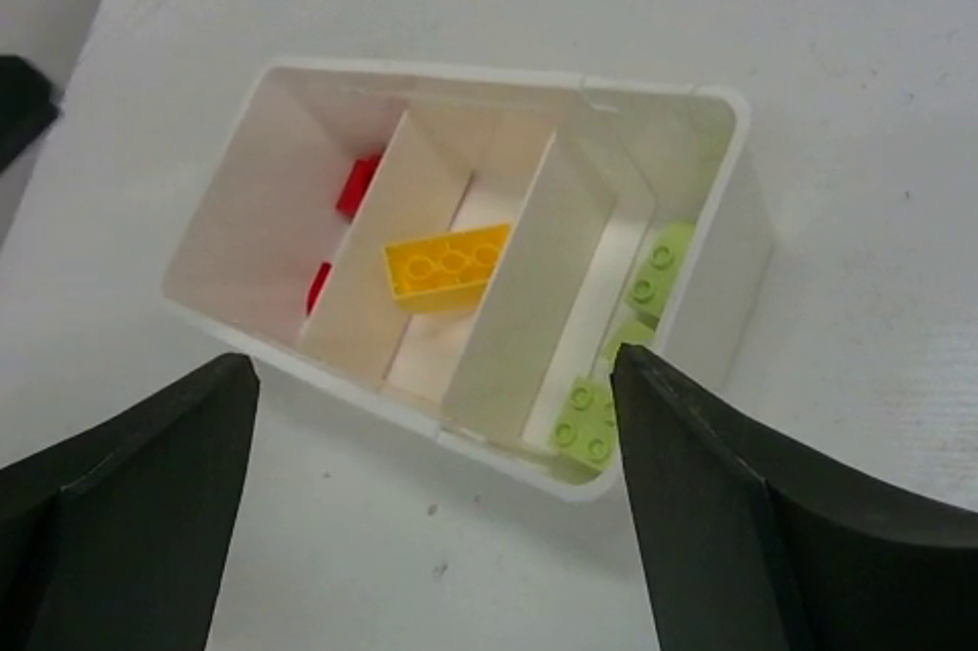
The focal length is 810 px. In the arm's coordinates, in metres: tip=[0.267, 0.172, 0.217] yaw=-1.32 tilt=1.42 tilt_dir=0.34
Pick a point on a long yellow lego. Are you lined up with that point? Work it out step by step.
Long yellow lego: pixel (442, 272)
Spot straight below the gripper: (745, 541)
Gap right in the picture: about -0.108 m
Gap up in the picture: about 0.130 m
Picture right, in the arm's axes = (cos(yaw), sin(yaw)) = (cos(-1.32), sin(-1.32)) = (0.248, -0.969)
Picture up, in the arm's axes = (-sin(yaw), cos(yaw)) = (0.969, 0.248)
Move = gap right * picture right + gap up * picture up = -0.108 * (0.248, -0.969) + 0.130 * (0.969, 0.248) = (0.099, 0.137) m
Target = tip + move = (0.267, 0.172) + (0.099, 0.137) = (0.366, 0.309) m
Length of the move = sqrt(0.099^2 + 0.137^2) = 0.169 m
Lined up (within 0.02 m)? 0.169 >= 0.02, so no
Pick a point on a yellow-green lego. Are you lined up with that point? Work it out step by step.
Yellow-green lego: pixel (650, 288)
Spot straight below the gripper: (745, 541)
Gap right in the picture: about -0.012 m
Gap up in the picture: about 0.097 m
Picture right, in the arm's axes = (cos(yaw), sin(yaw)) = (cos(-1.32), sin(-1.32)) = (0.248, -0.969)
Picture up, in the arm's axes = (-sin(yaw), cos(yaw)) = (0.969, 0.248)
Move = gap right * picture right + gap up * picture up = -0.012 * (0.248, -0.969) + 0.097 * (0.969, 0.248) = (0.091, 0.036) m
Target = tip + move = (0.267, 0.172) + (0.091, 0.036) = (0.358, 0.208) m
Length of the move = sqrt(0.091^2 + 0.036^2) = 0.098 m
Lined up (within 0.02 m)? 0.098 >= 0.02, so no
